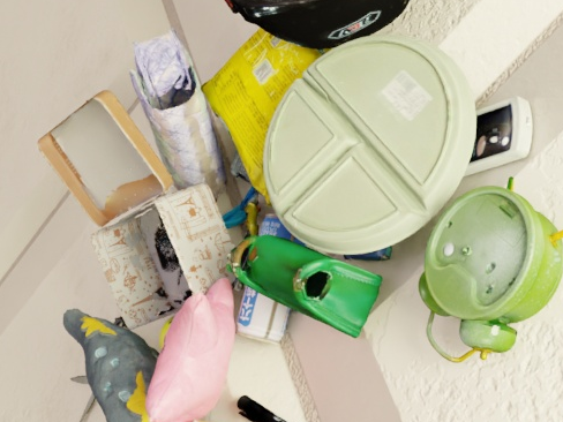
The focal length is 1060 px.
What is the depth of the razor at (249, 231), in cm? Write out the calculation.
Edges: (247, 190), (244, 287)
Physical size across the view ≈ 10.7 cm
Apparent size = √((247 − 244)² + (287 − 190)²) = 97 px
Distance from the camera = focal length × physical size ÷ apparent size = 1060 × 10.7 ÷ 97 = 116.9 cm
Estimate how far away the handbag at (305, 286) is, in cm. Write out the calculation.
Edges: (235, 248), (371, 310)
Physical size across the view ≈ 14.7 cm
Apparent size = √((371 − 235)² + (310 − 248)²) = 149 px
Distance from the camera = focal length × physical size ÷ apparent size = 1060 × 14.7 ÷ 149 = 104.6 cm
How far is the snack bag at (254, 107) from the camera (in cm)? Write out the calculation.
Edges: (317, 50), (261, 194)
Physical size across the view ≈ 17.3 cm
Apparent size = √((317 − 261)² + (194 − 50)²) = 155 px
Distance from the camera = focal length × physical size ÷ apparent size = 1060 × 17.3 ÷ 155 = 118.3 cm
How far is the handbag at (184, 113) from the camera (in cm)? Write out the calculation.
Edges: (155, 37), (216, 194)
Physical size across the view ≈ 20.0 cm
Apparent size = √((216 − 155)² + (194 − 37)²) = 168 px
Distance from the camera = focal length × physical size ÷ apparent size = 1060 × 20.0 ÷ 168 = 126.2 cm
